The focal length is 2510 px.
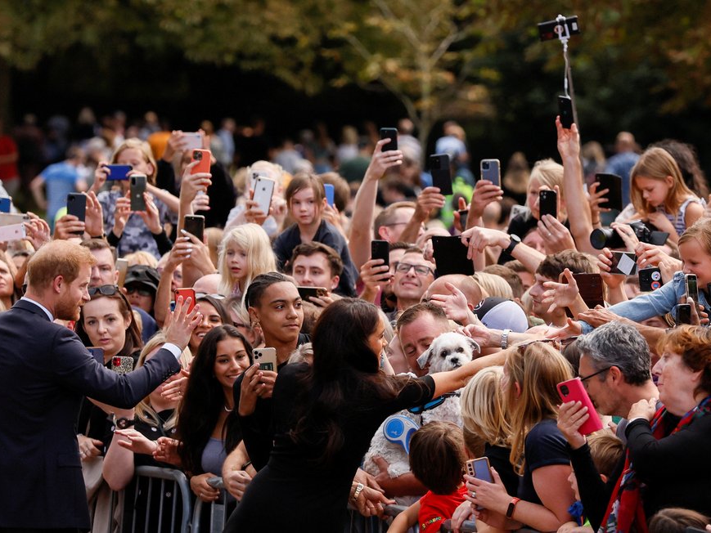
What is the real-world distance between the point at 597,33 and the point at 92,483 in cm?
1707

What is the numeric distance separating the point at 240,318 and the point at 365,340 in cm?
482

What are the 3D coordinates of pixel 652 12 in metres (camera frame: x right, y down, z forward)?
(3.44, -2.94, 29.07)

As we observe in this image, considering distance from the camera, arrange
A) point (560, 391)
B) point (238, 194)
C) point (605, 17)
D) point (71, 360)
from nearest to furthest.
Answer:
point (560, 391), point (71, 360), point (238, 194), point (605, 17)

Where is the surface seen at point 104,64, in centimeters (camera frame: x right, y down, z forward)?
(-471, -378, 4701)

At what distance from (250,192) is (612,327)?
8.17 metres

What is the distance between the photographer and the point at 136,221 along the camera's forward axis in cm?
2043

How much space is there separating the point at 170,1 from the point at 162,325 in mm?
24555

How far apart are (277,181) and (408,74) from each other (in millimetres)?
26578

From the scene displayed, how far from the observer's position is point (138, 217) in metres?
20.4

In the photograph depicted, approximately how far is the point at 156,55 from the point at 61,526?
37839 millimetres

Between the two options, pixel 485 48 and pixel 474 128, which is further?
pixel 474 128

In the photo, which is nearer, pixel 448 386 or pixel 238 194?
pixel 448 386

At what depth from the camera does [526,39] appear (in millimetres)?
50769

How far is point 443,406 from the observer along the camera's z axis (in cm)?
1227

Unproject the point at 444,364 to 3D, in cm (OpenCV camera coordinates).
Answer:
(43, 47, 1209)

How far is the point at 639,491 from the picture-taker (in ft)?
32.0

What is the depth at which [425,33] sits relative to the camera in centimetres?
4720

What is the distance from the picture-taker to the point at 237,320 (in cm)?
1522

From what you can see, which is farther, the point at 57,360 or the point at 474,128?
the point at 474,128

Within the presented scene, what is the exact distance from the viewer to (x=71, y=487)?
1200cm

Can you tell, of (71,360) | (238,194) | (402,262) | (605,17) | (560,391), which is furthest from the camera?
(605,17)

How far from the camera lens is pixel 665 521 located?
920 cm
